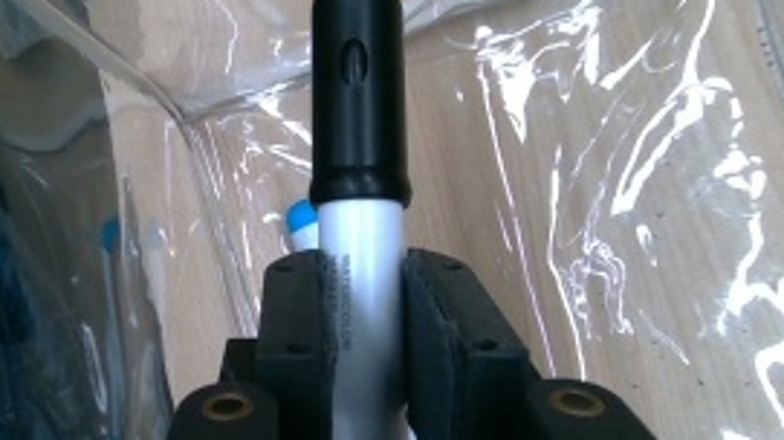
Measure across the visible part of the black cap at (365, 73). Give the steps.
Actual span: about 1.7 cm
Edge pixels: (313, 73), (403, 73)
Apparent span = 403 - 313 = 90 px
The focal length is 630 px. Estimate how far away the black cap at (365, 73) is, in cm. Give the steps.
Distance from the camera = focal length * actual span / apparent span = 630 * 1.7 / 90 = 11.9 cm
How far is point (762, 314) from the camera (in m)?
0.197
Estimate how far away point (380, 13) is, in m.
0.118
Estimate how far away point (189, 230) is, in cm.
22.8
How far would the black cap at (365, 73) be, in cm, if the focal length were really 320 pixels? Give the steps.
Distance from the camera = focal length * actual span / apparent span = 320 * 1.7 / 90 = 6.0 cm
